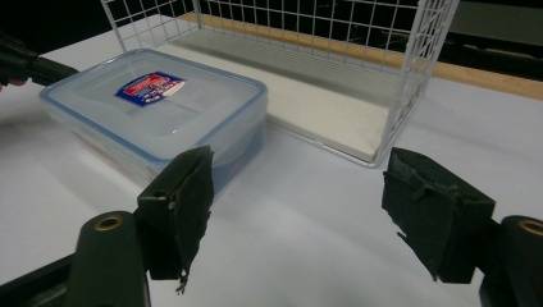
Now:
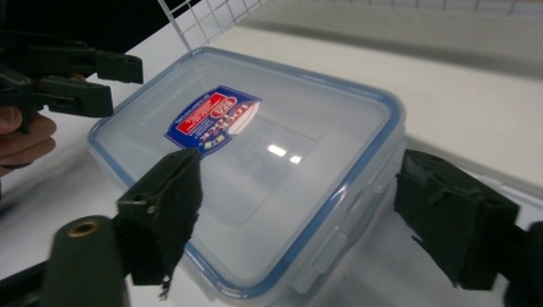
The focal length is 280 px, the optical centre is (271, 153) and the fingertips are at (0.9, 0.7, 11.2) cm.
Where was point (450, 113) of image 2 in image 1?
[302, 107]
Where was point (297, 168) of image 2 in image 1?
[206, 113]
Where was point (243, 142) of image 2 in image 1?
[172, 99]
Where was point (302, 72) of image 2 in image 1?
[214, 69]
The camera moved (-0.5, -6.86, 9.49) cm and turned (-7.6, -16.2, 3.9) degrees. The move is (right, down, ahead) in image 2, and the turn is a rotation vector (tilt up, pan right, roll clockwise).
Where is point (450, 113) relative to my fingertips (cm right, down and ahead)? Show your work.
In image 1: (302, 107)
Lens distortion: small
With the camera's turn undone = (302, 107) rotated by (7.6, 16.2, -3.9) degrees = (385, 57)
Shift in x = 385 - 450 = -65 px
Pixels from centre = 385 - 271 = 114 px
Depth = (focal length * move right - pixels from centre * move ahead) / shift = (280 * (-0.5) - 114 * 9.49) / (-65) = (-140 - 1081.86) / (-65) = -1221.86 / (-65) = 18.8 cm
Right of the camera: about 12.2 cm
Down from the camera: about -2.7 cm
From the fingertips = (right, down, depth) - fingertips = (12.2, -2.7, 18.8) - (0.9, 0.7, 11.2) = (11.3, -3.4, 7.6) cm
Is that point where the fingertips would close? no
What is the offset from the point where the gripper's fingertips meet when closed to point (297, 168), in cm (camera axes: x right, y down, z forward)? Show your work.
In image 1: (206, 113)
Lens distortion: small
With the camera's turn undone = (206, 113) rotated by (7.6, 16.2, -3.9) degrees = (282, 77)
Shift in y = 77 - 168 = -91 px
Pixels from centre = 77 - 153 = -76 px
Depth = (focal length * move down - pixels from centre * move ahead) / shift = (280 * (-6.86) - (-76) * 9.49) / (-91) = (-1920.8 - (-721.24)) / (-91) = -1199.56 / (-91) = 13.2 cm
Right of the camera = (x - centre x) * depth / focal length = (297 - 271) * 13.2 / 280 = 1.2 cm
Down from the camera = (y - centre y) * depth / focal length = (168 - 153) * 13.2 / 280 = 0.7 cm
From the fingertips = (right, down, depth) - fingertips = (1.2, 0.7, 13.2) - (0.9, 0.7, 11.2) = (0.3, 0.0, 2.0) cm
Is that point where the fingertips would close? no
